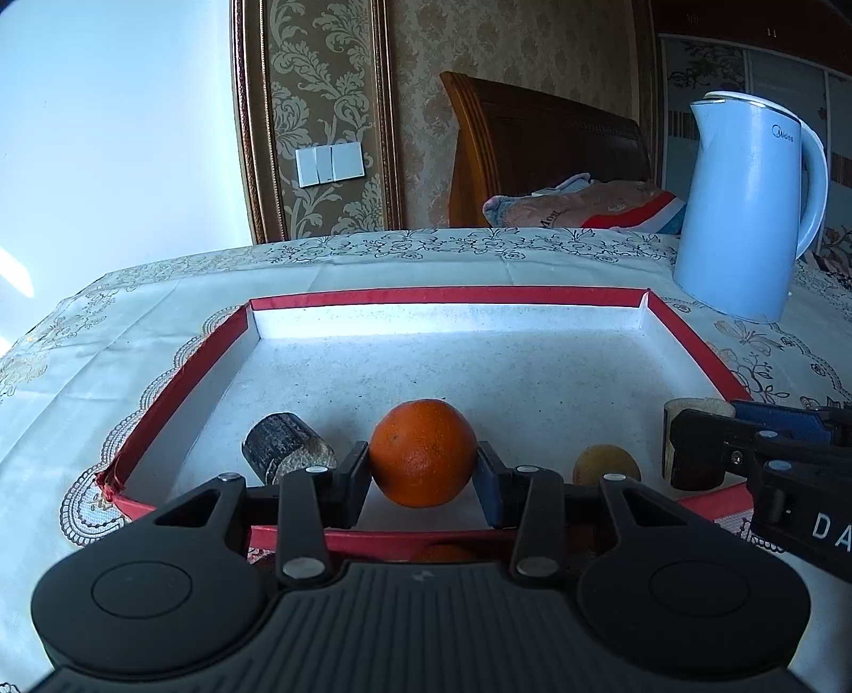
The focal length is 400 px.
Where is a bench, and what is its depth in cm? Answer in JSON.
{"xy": [373, 257], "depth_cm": 46.7}
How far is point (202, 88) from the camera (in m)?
0.597
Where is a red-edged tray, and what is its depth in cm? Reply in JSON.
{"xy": [447, 320], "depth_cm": 29.0}
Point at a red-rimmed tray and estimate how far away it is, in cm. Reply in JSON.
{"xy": [447, 294], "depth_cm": 28.5}
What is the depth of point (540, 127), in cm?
124.1
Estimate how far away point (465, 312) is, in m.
0.288
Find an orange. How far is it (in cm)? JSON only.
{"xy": [424, 454], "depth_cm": 12.9}
